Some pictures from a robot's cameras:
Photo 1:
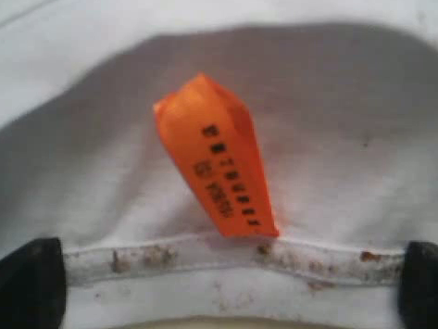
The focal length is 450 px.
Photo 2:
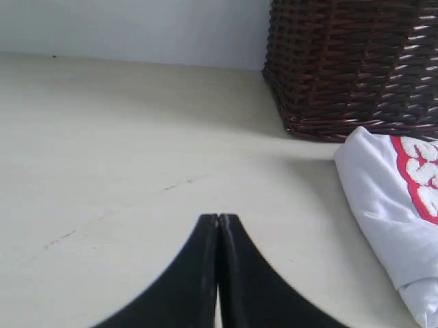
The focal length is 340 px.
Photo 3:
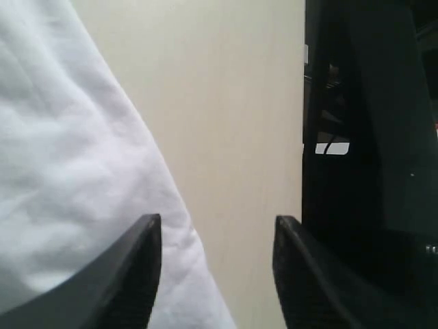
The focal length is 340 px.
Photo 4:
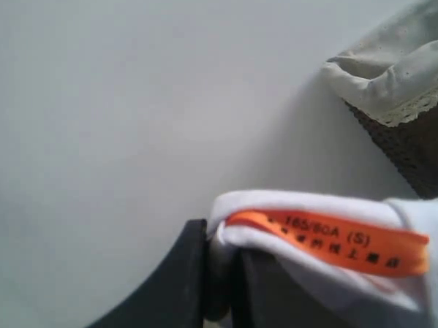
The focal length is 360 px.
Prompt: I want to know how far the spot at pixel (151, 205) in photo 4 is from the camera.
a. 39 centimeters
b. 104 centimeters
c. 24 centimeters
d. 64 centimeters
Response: d

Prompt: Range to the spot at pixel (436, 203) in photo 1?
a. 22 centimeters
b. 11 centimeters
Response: b

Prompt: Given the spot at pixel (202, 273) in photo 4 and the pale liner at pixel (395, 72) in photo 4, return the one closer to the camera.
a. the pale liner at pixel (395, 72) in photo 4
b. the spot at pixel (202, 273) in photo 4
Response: b

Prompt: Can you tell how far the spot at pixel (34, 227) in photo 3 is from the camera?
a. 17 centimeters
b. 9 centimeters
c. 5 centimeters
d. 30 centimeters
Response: a

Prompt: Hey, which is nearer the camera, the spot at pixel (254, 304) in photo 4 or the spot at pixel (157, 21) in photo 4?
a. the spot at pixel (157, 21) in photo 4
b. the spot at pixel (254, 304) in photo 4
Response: b

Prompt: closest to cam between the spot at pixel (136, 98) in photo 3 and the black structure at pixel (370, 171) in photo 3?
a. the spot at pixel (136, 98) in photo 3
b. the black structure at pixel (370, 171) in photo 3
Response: a

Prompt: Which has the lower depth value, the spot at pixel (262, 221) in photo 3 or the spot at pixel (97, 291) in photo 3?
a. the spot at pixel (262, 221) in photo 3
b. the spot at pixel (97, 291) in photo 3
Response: b

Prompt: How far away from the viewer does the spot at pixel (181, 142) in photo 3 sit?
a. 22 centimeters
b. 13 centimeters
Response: a

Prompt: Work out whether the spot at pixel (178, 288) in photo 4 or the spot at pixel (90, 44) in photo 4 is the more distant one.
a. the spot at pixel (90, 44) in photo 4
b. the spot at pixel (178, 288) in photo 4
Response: a

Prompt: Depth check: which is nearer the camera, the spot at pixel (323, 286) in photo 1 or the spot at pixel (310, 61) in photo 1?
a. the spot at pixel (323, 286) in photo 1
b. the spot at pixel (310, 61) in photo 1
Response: b

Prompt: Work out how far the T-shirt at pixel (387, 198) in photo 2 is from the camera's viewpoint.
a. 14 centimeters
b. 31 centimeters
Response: b

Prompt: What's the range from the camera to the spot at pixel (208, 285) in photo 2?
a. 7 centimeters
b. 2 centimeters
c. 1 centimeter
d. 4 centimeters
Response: a

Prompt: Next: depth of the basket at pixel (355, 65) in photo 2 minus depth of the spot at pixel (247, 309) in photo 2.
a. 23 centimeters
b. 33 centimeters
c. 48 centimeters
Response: b

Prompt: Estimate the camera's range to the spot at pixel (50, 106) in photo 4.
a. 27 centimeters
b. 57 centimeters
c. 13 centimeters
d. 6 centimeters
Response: b

